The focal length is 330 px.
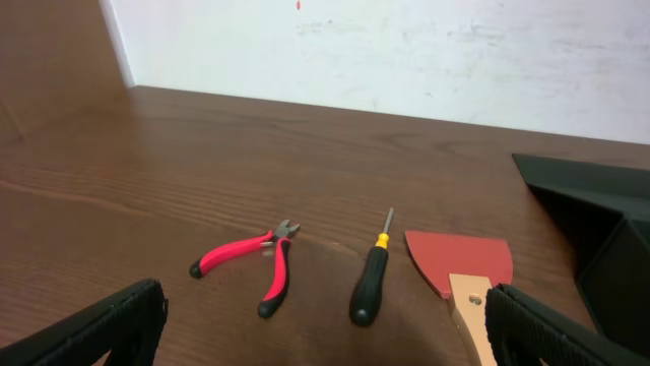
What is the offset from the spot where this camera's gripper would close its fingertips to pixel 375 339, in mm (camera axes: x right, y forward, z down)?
(37, 153, 83)

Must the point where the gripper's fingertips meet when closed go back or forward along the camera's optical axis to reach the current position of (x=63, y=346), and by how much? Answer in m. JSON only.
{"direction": "back", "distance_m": 0.035}

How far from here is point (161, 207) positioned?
368 millimetres

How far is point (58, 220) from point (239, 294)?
0.229 m

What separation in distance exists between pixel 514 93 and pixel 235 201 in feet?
1.521

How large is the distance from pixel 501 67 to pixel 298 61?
1.085 ft

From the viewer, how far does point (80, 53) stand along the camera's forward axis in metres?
0.557

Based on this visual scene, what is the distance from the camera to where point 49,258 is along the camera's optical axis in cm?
30.3

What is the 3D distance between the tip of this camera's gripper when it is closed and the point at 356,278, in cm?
20.9

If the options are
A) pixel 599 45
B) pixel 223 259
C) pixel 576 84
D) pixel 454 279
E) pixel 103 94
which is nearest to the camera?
pixel 454 279

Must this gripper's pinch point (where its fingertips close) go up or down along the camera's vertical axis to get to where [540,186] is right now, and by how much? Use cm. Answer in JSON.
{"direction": "up", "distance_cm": 3.0}

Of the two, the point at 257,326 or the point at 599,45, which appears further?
the point at 599,45

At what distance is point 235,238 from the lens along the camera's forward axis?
332 millimetres

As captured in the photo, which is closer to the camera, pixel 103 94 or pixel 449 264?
pixel 449 264

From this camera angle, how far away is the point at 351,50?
0.546m

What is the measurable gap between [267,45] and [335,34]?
0.123m

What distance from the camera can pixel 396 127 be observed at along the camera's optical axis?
1.802 ft

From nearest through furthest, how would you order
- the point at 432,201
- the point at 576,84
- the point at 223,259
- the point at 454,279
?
the point at 454,279 → the point at 223,259 → the point at 432,201 → the point at 576,84

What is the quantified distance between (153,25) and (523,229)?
0.678 meters

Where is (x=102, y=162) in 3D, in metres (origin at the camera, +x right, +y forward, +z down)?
(-0.306, 0.443, -0.030)

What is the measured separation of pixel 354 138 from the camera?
0.517m

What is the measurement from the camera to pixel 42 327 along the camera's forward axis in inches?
9.78

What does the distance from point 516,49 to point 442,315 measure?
1.402 feet

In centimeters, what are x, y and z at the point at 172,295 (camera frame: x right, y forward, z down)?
(-13.0, 27.5, 9.3)

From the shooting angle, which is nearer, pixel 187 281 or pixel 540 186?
pixel 187 281

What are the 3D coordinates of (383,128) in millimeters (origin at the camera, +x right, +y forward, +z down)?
(92, 544, -91)

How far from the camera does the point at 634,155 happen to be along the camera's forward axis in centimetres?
48.8
